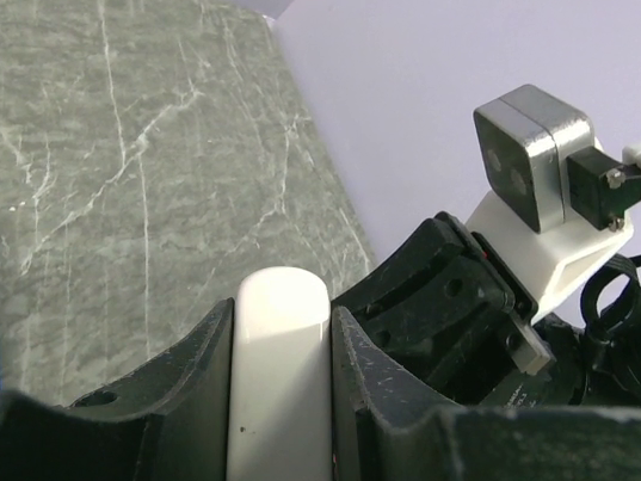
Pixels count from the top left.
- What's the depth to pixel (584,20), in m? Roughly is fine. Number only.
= 0.62
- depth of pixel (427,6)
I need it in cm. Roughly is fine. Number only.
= 73
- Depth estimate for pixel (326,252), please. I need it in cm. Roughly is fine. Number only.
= 70
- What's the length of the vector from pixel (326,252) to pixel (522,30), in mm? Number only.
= 412
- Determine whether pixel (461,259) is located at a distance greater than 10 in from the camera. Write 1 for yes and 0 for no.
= 0
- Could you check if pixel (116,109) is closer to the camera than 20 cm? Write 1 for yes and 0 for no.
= 0
